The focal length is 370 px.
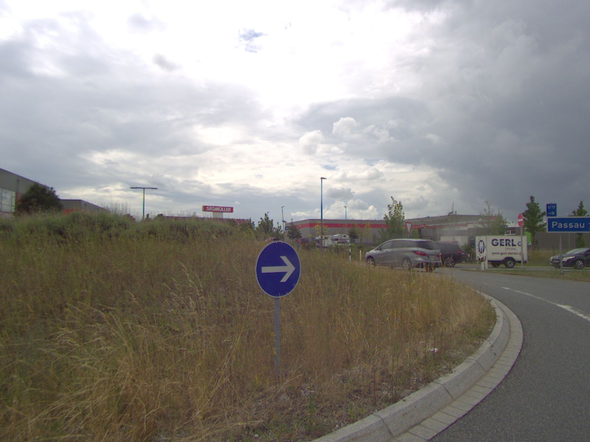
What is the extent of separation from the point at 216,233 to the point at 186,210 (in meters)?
1.14

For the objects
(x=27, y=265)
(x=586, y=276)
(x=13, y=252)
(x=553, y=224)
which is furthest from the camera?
(x=553, y=224)

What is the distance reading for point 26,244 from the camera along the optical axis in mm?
6386

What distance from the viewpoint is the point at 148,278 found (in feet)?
20.2

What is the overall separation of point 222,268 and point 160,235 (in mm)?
2228

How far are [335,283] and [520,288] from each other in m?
6.54

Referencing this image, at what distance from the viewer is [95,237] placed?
7440mm

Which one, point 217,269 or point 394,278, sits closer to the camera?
point 217,269

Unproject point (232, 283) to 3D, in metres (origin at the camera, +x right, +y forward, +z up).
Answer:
(-1.13, 6.55, -1.07)

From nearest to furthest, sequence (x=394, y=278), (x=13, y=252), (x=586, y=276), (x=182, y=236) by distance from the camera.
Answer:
1. (x=13, y=252)
2. (x=182, y=236)
3. (x=394, y=278)
4. (x=586, y=276)

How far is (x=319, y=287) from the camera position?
654 cm

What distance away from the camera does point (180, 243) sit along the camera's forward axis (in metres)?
8.80

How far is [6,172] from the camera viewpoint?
179 feet

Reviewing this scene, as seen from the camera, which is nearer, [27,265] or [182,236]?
[27,265]

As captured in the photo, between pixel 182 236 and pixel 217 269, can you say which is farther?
pixel 182 236

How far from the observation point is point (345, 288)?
331 inches

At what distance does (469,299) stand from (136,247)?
6819 millimetres

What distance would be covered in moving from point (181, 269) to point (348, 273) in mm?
4013

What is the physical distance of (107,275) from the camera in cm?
579

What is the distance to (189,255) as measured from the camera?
7444mm

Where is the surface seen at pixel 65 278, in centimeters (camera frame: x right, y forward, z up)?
(-338, 526, -81)

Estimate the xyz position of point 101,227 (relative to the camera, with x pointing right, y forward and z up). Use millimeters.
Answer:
(-4265, 7929, -144)

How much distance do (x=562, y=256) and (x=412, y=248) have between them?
13.8 meters
